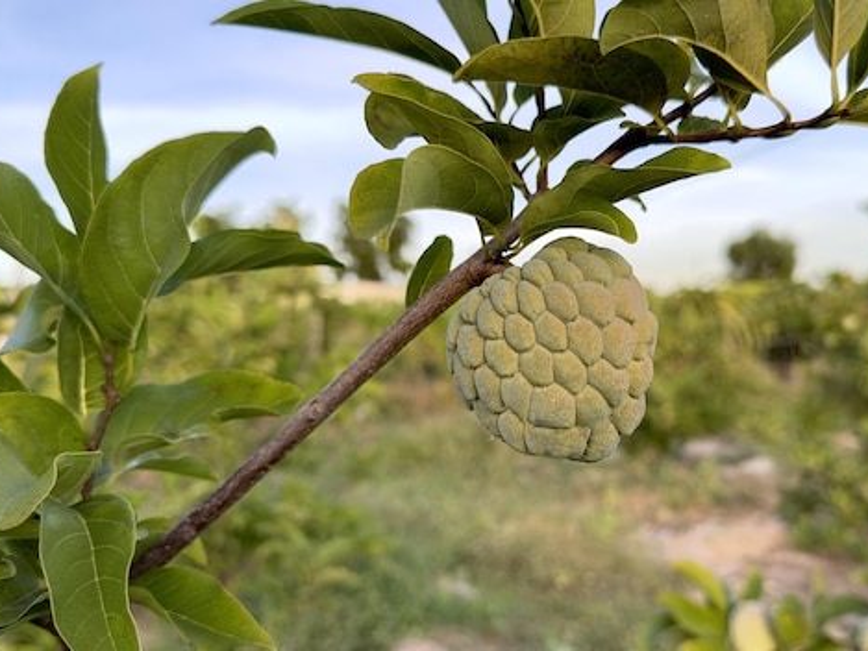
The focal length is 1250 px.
How much is the width of the sugar apple fruit located at column 556, row 352?
Answer:
Around 83 mm.
Give an estimate of the distance between the green leaf located at column 582, row 67 and the sugar apple fruit located at column 556, row 352.
Answer:
Around 113 mm.
At what distance from the camera does the sugar apple fruit located at column 556, row 352 appear?
Answer:
Around 493 mm.
